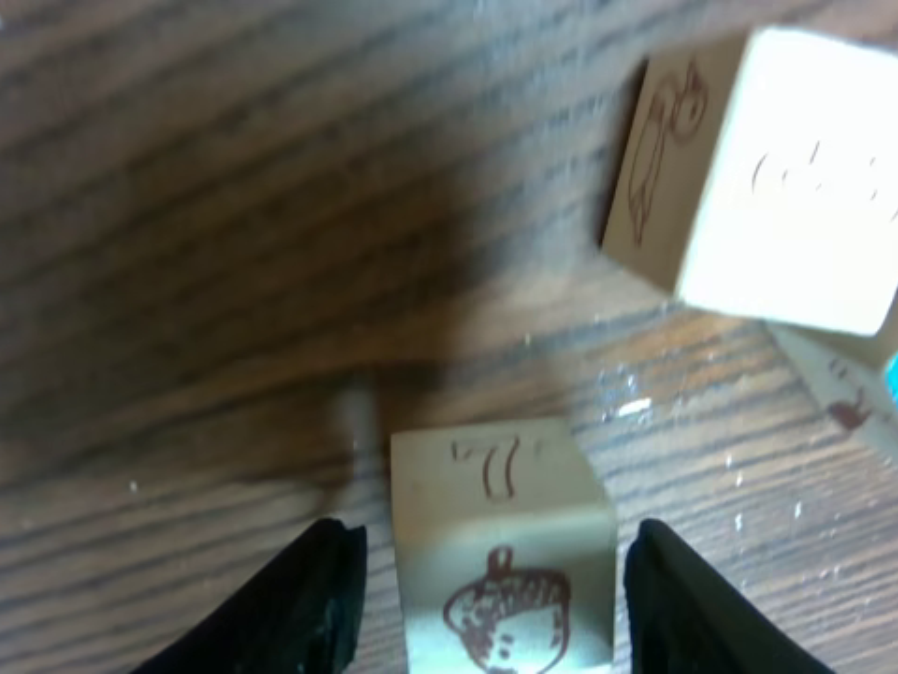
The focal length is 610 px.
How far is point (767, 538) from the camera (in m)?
0.126
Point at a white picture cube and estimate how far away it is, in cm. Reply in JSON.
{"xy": [799, 128], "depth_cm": 6.7}
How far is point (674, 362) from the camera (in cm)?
10.8
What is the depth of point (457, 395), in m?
0.105
